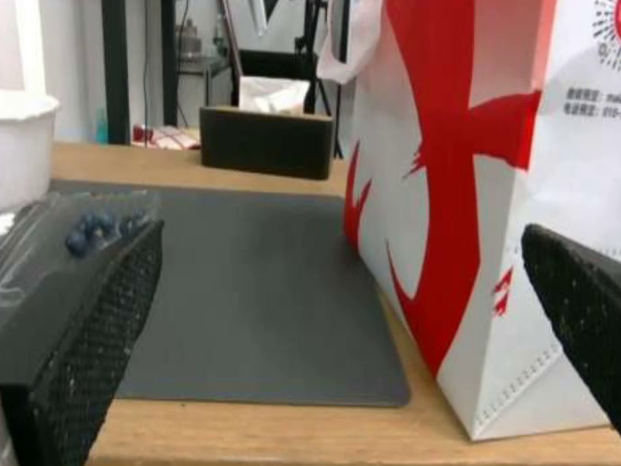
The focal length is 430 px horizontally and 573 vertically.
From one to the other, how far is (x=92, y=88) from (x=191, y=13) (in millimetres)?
1750

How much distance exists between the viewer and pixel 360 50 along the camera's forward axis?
0.896ft

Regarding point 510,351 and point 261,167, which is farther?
point 261,167

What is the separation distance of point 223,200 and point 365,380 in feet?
1.221

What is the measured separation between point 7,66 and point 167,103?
2.299ft

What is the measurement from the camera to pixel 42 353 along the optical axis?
0.233ft

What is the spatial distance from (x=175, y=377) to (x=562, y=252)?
0.246m

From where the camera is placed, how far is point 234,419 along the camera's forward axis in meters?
0.257

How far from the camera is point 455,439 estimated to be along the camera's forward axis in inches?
9.67

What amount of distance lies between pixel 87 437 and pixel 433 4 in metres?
0.258

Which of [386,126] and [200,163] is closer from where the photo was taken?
[386,126]

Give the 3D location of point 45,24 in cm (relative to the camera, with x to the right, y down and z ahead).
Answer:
(-50.5, -29.8, 80.0)

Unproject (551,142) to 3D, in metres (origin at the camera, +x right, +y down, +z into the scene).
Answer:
(0.118, -0.033, 0.211)

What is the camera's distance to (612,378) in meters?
0.088

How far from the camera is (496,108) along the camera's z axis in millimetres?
222

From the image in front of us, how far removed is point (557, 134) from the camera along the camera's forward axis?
21.1 cm

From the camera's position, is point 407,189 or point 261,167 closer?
point 407,189

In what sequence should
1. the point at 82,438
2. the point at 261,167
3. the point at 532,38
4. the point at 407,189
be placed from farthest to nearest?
the point at 261,167
the point at 407,189
the point at 532,38
the point at 82,438

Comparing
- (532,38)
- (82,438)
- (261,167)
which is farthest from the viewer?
(261,167)

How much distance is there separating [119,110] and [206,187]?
44.5cm

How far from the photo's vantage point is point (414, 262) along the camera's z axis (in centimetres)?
30.5

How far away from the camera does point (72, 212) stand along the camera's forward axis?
1.618 ft

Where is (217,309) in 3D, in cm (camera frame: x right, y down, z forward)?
(-7.8, 4.8, 36.2)
